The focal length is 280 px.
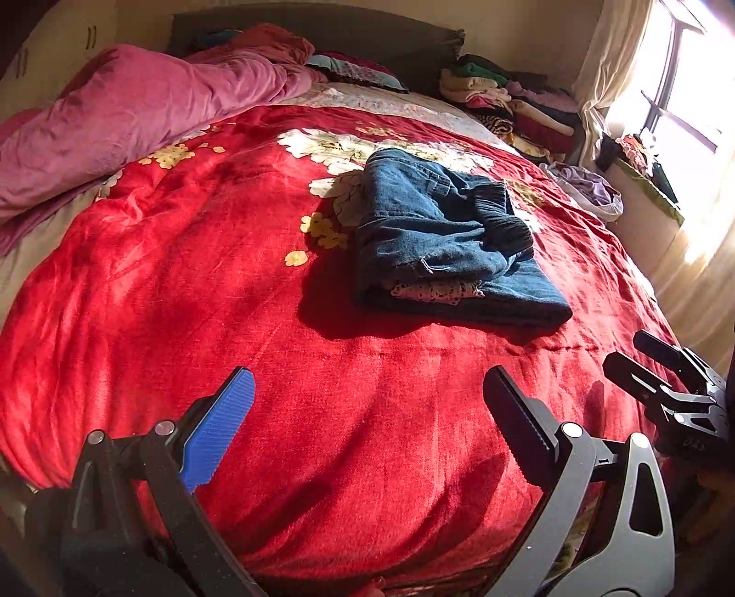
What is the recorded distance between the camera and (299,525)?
96 millimetres

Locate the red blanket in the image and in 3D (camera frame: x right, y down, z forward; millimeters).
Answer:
(368, 436), at (1, 73, 131)

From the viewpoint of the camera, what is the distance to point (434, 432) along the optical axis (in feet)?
0.455

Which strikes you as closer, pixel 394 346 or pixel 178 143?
pixel 394 346

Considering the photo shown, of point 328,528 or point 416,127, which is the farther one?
point 416,127

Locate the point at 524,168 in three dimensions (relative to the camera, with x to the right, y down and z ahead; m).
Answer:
(0.395, -0.310, 0.580)

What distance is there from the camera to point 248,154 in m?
0.281

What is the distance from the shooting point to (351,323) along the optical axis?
172mm

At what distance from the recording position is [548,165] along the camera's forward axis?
140.7cm

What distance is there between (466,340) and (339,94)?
3.443 ft

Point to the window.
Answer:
[685,87]

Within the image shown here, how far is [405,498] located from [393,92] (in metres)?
1.668

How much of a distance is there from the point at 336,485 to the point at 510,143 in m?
1.812

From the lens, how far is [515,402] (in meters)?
0.083

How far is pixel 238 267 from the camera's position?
18.1 centimetres

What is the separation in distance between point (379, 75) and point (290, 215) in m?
1.588

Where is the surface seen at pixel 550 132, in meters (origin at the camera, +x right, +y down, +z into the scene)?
(1.170, -1.019, 1.309)

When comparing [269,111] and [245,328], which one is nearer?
[245,328]

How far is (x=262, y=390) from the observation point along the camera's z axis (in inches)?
5.31
